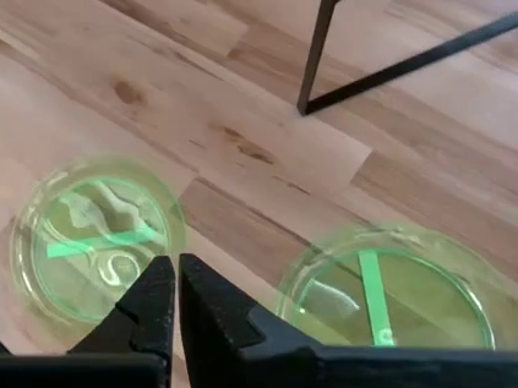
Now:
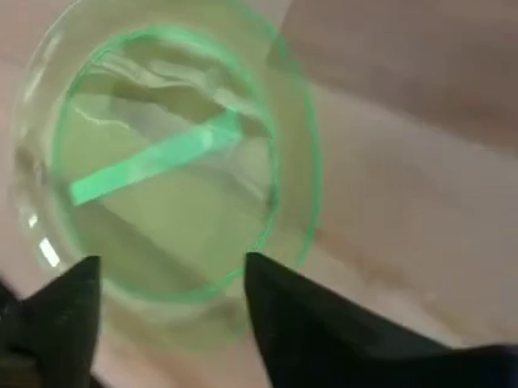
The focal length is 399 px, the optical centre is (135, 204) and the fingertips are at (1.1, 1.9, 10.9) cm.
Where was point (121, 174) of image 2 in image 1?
[83, 245]
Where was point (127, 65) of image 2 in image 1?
[104, 190]
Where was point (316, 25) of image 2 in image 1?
[191, 202]
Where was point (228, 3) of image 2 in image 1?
[158, 181]
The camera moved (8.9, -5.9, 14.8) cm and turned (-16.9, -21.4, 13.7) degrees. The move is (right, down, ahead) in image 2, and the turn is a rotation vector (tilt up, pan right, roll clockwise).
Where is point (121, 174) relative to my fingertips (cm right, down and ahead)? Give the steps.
Same point in image 1: (83, 245)
Lens distortion: small
With the camera's turn undone = (83, 245) rotated by (16.9, 21.4, -13.7) degrees = (231, 119)
Parallax in x = 231 - 121 = 110 px
Pixels from centre = 231 - 135 = 96 px
Depth = (focal length · move right - pixels from centre · move ahead) / parallax = (399 · 8.9 - 96 · 14.8) / 110 = (3551.1 - 1420.8) / 110 = 2130.3 / 110 = 19.4 cm
Right of the camera = (x - centre x) · depth / focal length = (121 - 135) · 19.4 / 399 = -0.7 cm
Down from the camera = (y - centre y) · depth / focal length = (174 - 204) · 19.4 / 399 = -1.5 cm
From the fingertips = (right, down, depth) - fingertips = (-0.7, -1.5, 19.4) - (1.1, 1.9, 10.9) = (-1.8, -3.4, 8.5) cm
If I closed now, would that point be between the fingertips? no
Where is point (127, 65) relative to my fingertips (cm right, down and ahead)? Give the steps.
Same point in image 1: (104, 190)
Lens distortion: small
With the camera's turn undone = (104, 190) rotated by (16.9, 21.4, -13.7) degrees = (241, 53)
Parallax in x = 241 - 127 = 114 px
Pixels from centre = 241 - 135 = 106 px
Depth = (focal length · move right - pixels from centre · move ahead) / parallax = (399 · 8.9 - 106 · 14.8) / 114 = (3551.1 - 1568.8) / 114 = 1982.3 / 114 = 17.4 cm
Right of the camera = (x - centre x) · depth / focal length = (127 - 135) · 17.4 / 399 = -0.3 cm
Down from the camera = (y - centre y) · depth / focal length = (65 - 204) · 17.4 / 399 = -6.1 cm
From the fingertips = (right, down, depth) - fingertips = (-0.3, -6.1, 17.4) - (1.1, 1.9, 10.9) = (-1.4, -8.0, 6.5) cm
If I closed now, would that point be between the fingertips? no
